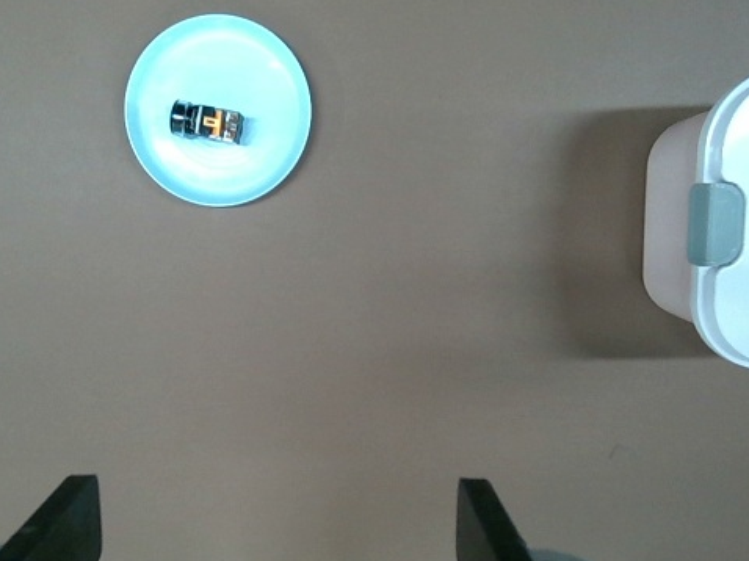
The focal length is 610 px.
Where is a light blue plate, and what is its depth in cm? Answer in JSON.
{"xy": [212, 60], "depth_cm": 60.4}
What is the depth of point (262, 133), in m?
0.613
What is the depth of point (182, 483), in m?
0.668
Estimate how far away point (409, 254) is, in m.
0.632
